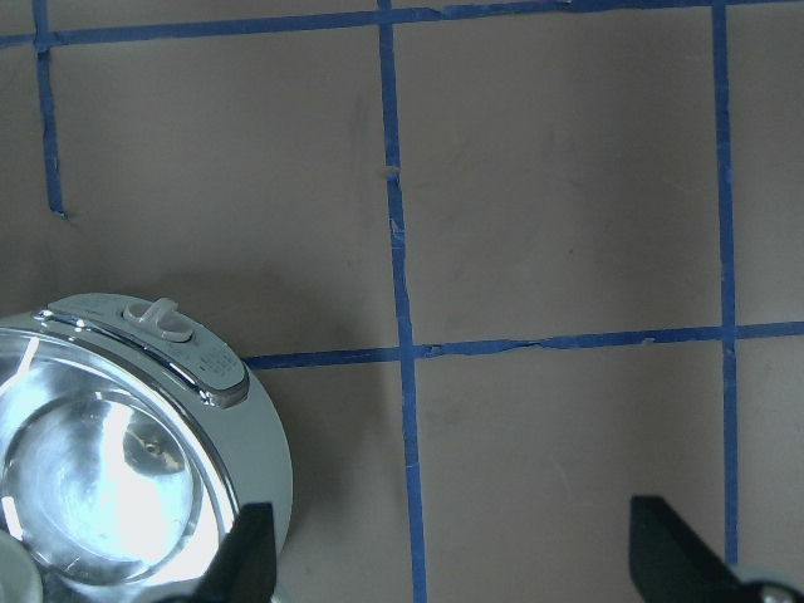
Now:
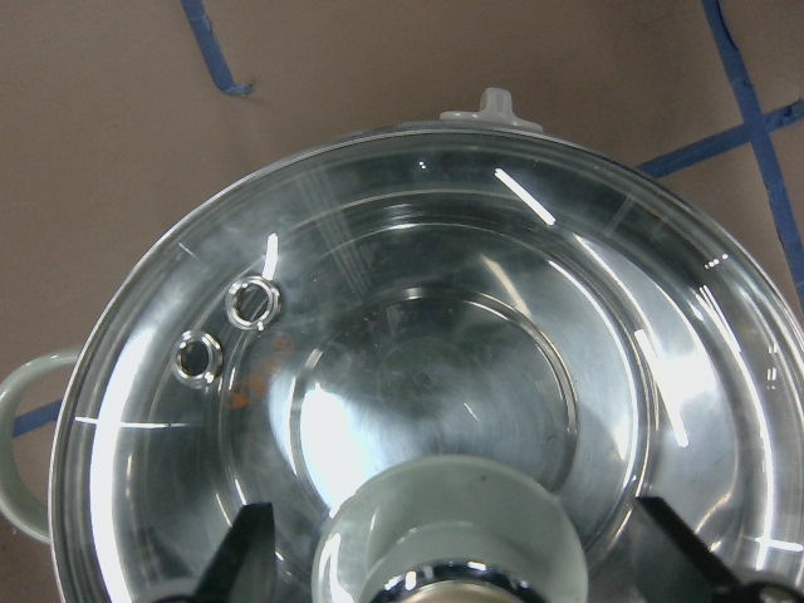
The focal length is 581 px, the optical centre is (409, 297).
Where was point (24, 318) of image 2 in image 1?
out of view
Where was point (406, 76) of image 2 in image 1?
[180, 242]
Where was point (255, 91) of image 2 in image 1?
[75, 218]
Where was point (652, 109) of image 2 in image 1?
[340, 319]
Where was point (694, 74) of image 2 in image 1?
[374, 304]
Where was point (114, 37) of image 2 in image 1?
out of view
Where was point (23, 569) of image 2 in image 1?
out of view
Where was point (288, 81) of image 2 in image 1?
[99, 219]
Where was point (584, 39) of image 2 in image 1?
[307, 258]
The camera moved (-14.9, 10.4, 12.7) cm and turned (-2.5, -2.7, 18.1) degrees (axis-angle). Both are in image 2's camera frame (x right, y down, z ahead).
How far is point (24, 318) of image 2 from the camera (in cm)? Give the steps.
Same point in image 1: out of view, so can't triangulate
Depth: about 30.7 cm
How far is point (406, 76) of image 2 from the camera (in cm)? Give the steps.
Same point in image 1: (180, 242)
Lens distortion: small
With the camera's turn undone = (180, 242) rotated by (2.5, 2.7, -18.1) degrees = (201, 287)
Parallax in y = 287 - 76 = 211 px
Pixels from centre = 287 - 297 = -10 px
Depth = (focal length * move down - pixels from centre * move ahead) / parallax = (581 * 10.4 - (-10) * 12.7) / 211 = (6042.4 - (-127)) / 211 = 6169.4 / 211 = 29.2 cm
